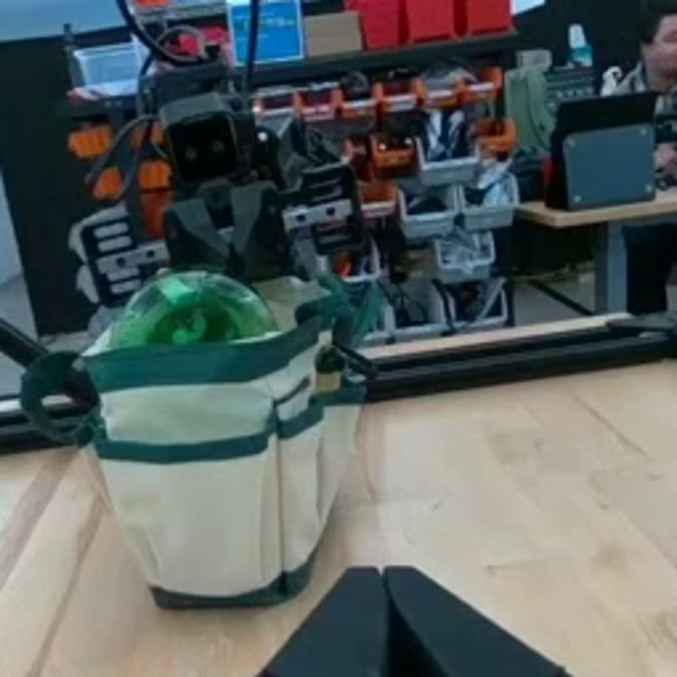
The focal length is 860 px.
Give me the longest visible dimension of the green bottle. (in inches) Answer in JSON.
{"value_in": 2.8}

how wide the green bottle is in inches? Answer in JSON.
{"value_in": 1.4}

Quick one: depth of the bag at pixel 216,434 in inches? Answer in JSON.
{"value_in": 16.4}

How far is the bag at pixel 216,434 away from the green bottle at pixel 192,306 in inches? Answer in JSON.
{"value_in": 2.6}

